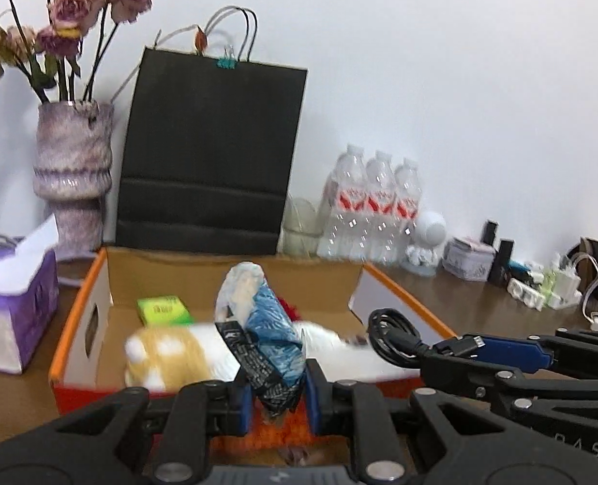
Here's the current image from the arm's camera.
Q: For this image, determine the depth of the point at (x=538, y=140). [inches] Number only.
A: 32.0
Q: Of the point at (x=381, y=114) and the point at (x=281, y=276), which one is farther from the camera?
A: point at (x=381, y=114)
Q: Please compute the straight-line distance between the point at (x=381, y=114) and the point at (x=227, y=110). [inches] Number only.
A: 12.8
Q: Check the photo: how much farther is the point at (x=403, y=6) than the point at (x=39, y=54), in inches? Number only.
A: 9.6
